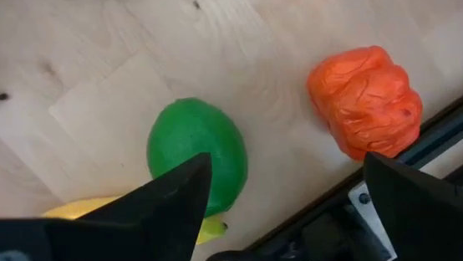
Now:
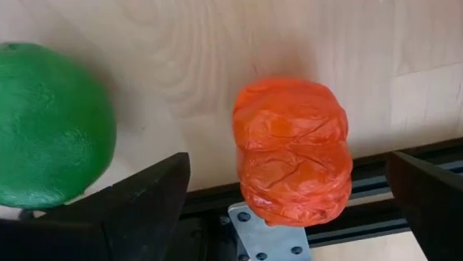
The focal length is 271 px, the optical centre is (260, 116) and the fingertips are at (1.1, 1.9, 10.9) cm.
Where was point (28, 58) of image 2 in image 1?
[189, 107]
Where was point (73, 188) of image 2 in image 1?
[227, 201]
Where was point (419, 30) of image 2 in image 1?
out of view
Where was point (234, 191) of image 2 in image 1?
[347, 182]
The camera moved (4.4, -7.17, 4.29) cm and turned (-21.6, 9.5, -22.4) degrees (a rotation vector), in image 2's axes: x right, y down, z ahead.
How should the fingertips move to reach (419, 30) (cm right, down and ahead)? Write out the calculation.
Same point in image 1: out of view, so can't triangulate
Depth ≈ 15.3 cm
Right of the camera = (x - centre x) * depth / focal length = (419 - 260) * 15.3 / 271 = 9.0 cm
Down from the camera = (y - centre y) * depth / focal length = (30 - 116) * 15.3 / 271 = -4.9 cm
Offset = (right, down, depth) - fingertips = (9.0, -4.9, 15.3) - (1.1, 1.9, 10.9) = (7.9, -6.8, 4.4) cm
Would closing now pinch that exact spot? no
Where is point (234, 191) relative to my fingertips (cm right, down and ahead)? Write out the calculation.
Same point in image 1: (347, 182)
Lens distortion: small
Corrected for the turn = (347, 182) rotated by (21.6, -9.5, 22.4) degrees = (288, 98)
Disparity in y = 98 - 191 = -93 px
Pixels from centre = 98 - 116 = -18 px
Depth = (focal length * move down - pixels from centre * move ahead) / disparity = (271 * (-7.17) - (-18) * 4.29) / (-93) = (-1943.07 - (-77.22)) / (-93) = -1865.85 / (-93) = 20.1 cm
Right of the camera = (x - centre x) * depth / focal length = (234 - 260) * 20.1 / 271 = -1.9 cm
Down from the camera = (y - centre y) * depth / focal length = (191 - 116) * 20.1 / 271 = 5.6 cm
Offset = (right, down, depth) - fingertips = (-1.9, 5.6, 20.1) - (1.1, 1.9, 10.9) = (-3.0, 3.7, 9.2) cm
Would closing now pinch that exact spot? no
